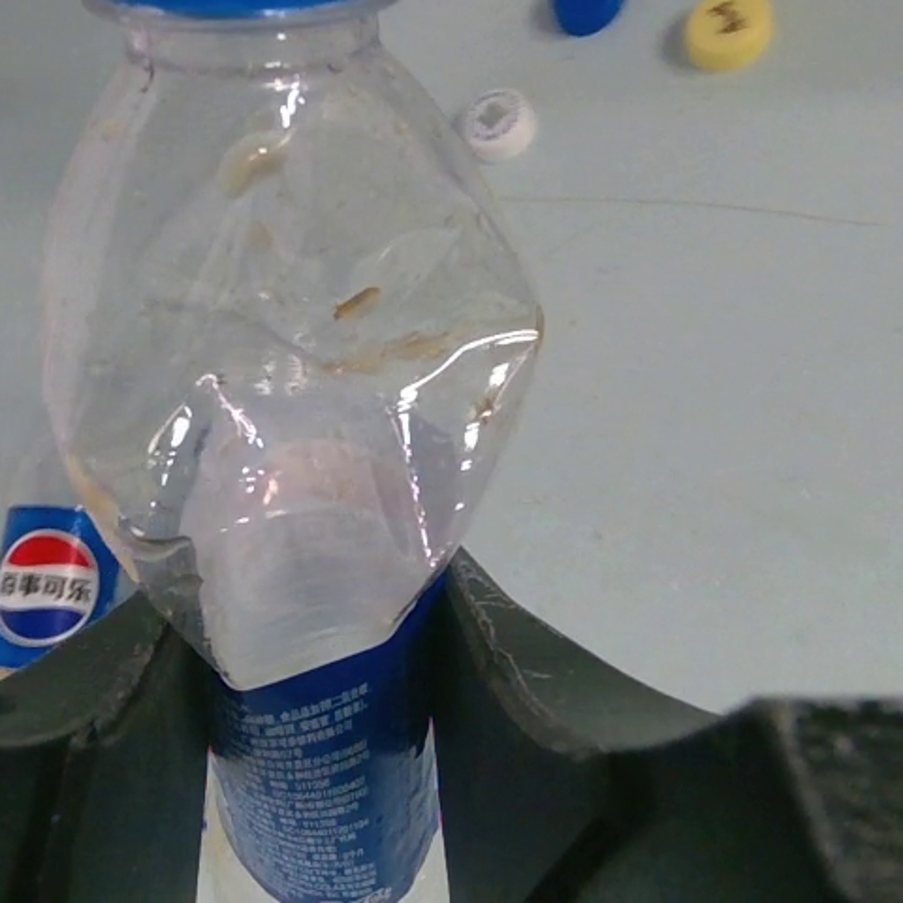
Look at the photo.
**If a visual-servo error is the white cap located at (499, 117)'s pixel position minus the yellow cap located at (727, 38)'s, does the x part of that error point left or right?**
left

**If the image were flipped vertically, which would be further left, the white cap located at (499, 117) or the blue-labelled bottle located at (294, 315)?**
the blue-labelled bottle

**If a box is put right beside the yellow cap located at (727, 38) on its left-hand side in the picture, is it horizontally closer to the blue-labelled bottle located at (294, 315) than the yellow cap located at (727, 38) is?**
yes

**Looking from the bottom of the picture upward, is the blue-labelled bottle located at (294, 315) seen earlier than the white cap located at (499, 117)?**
yes

